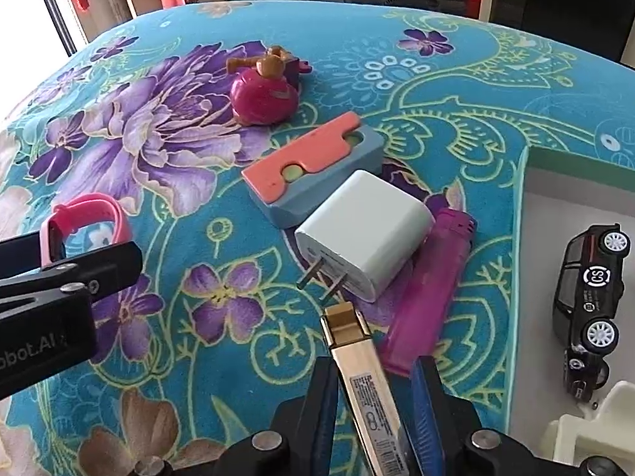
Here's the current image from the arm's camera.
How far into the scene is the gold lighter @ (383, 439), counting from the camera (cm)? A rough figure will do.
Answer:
11
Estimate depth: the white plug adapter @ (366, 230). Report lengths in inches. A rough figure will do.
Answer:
6
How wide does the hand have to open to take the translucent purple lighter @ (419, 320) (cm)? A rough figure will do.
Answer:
2
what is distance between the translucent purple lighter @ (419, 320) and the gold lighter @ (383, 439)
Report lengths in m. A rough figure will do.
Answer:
0.05
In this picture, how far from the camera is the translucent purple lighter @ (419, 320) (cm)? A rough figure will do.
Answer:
15
